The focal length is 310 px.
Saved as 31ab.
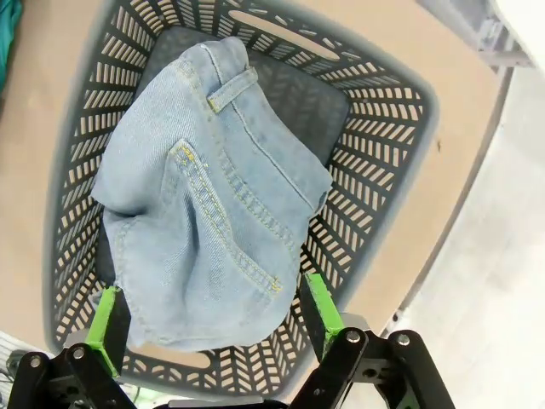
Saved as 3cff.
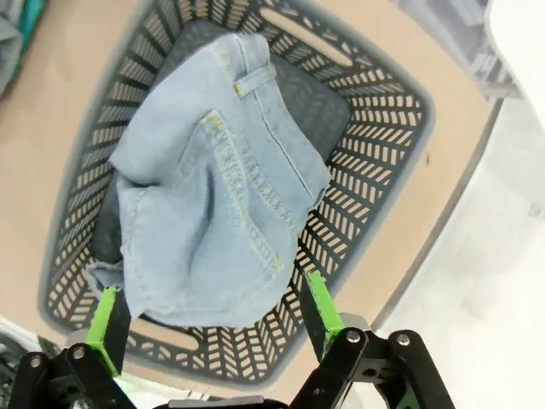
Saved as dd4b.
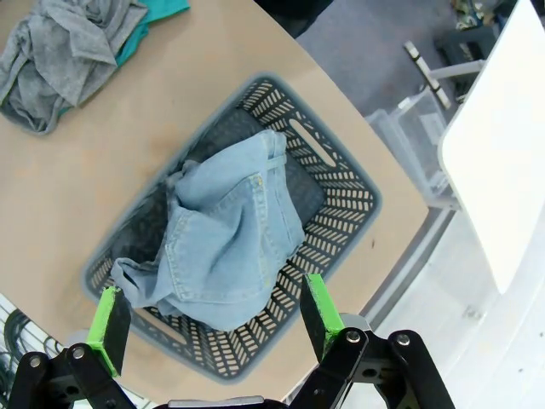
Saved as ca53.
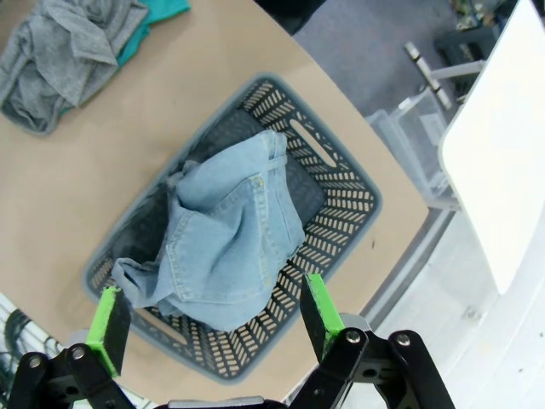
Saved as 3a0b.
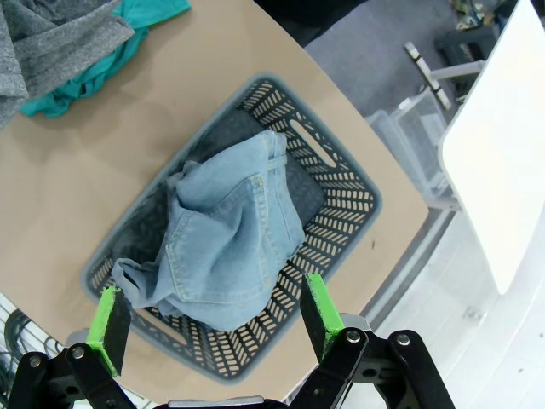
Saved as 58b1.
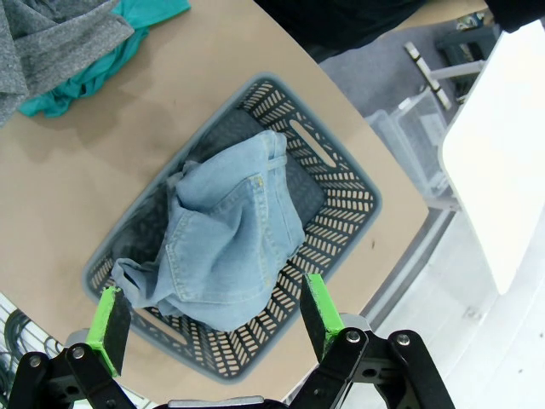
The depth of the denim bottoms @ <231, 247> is 30.7 centimeters.
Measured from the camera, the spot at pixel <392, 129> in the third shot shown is 139.0 centimeters away.
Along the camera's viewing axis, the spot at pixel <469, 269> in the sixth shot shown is 135.8 centimeters out.
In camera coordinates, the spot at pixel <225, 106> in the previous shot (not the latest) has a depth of 29.2 centimeters.
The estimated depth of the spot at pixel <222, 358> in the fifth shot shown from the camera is 36.3 centimeters.
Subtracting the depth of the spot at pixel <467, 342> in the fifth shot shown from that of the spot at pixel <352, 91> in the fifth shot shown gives 30.7 centimeters.
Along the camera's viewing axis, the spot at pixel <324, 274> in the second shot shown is 25.4 centimeters out.
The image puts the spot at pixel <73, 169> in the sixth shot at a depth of 35.3 centimeters.
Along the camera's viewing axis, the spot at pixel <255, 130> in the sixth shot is 42.7 centimeters out.
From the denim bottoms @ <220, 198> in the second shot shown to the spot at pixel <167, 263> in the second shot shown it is 6.0 centimeters.
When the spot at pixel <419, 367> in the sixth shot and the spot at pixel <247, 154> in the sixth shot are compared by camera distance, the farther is the spot at pixel <247, 154> in the sixth shot.
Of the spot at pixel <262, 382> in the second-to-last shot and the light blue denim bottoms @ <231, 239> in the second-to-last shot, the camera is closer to the light blue denim bottoms @ <231, 239> in the second-to-last shot.
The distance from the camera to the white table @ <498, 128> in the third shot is 64.7 centimeters.
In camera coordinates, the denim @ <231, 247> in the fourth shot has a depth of 30.8 centimeters.
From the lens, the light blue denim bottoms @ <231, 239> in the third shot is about 30.9 centimeters away.
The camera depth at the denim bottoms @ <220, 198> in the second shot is 18.4 centimeters.
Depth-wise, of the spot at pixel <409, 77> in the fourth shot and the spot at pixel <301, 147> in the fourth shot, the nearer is the spot at pixel <301, 147> in the fourth shot.
